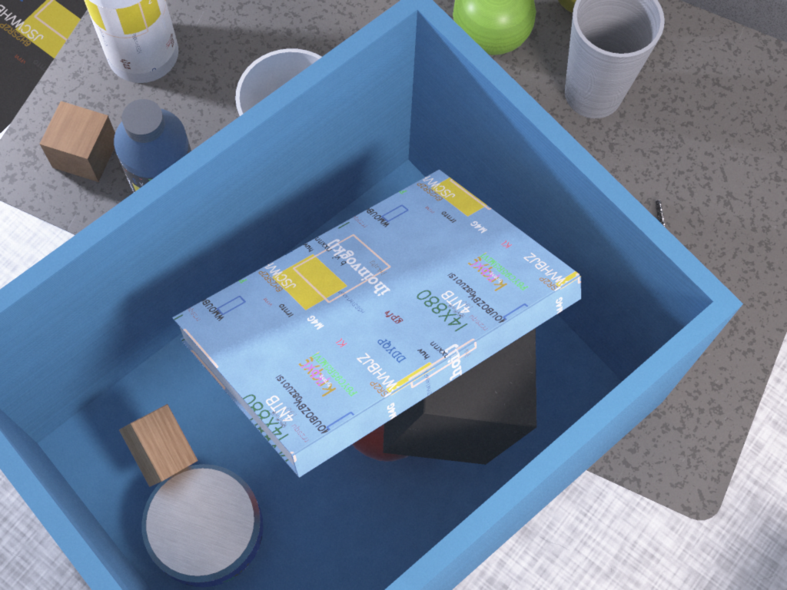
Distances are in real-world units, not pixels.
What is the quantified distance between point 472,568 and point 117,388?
0.31m

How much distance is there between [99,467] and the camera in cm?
90.9

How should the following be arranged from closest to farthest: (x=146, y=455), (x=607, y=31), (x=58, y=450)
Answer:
1. (x=146, y=455)
2. (x=58, y=450)
3. (x=607, y=31)

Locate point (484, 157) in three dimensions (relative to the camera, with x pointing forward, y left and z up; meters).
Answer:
(0.873, -0.066, 0.100)

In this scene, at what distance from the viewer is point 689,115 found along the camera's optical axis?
3.377 ft

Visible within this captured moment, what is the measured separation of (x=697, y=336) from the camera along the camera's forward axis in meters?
0.72

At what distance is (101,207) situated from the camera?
0.99 metres

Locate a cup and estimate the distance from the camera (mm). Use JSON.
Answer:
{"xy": [602, 70], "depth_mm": 942}

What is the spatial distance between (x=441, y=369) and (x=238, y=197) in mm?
211

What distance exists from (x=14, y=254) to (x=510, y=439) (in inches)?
17.51

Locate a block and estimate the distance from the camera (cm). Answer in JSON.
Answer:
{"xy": [158, 445], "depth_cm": 85.3}

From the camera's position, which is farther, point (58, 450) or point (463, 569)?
point (58, 450)

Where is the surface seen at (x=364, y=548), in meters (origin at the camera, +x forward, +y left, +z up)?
(0.891, 0.021, -0.188)

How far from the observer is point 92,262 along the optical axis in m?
0.76

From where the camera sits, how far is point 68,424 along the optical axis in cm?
92.1

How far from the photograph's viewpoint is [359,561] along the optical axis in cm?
88.7

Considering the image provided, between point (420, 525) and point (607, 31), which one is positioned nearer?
point (420, 525)

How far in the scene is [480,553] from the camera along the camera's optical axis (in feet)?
2.61
